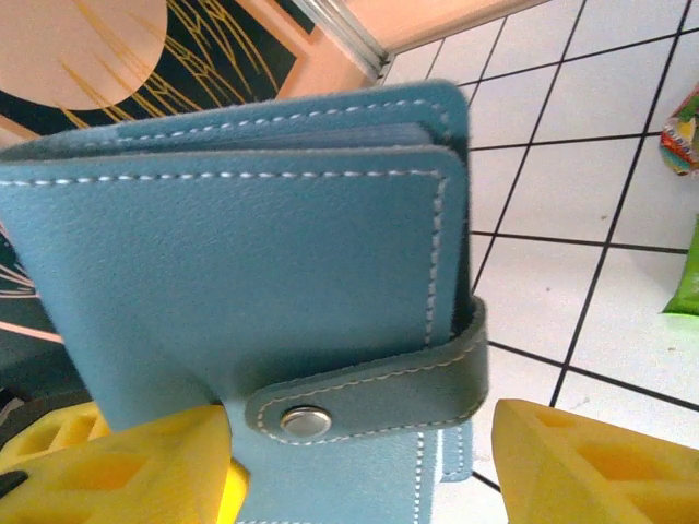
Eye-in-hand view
The distance from the camera to the spot at pixel (348, 386) comes out to 8 centimeters.
Of the spot at pixel (187, 167) and the spot at pixel (91, 436), the camera is closer to the spot at pixel (187, 167).
The spot at pixel (91, 436) lies at a distance from the spot at pixel (640, 70) of about 47 centimeters.
The spot at pixel (513, 72) appears at a camera distance of 48 centimeters.
